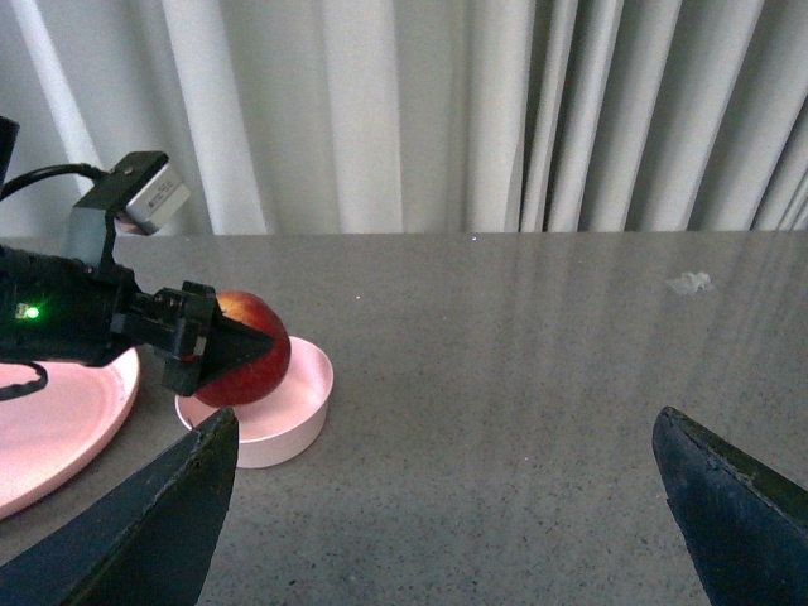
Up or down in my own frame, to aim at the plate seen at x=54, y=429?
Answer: down
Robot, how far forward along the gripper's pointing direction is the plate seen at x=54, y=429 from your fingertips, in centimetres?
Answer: about 21.9 cm
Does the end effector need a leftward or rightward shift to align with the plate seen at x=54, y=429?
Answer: left
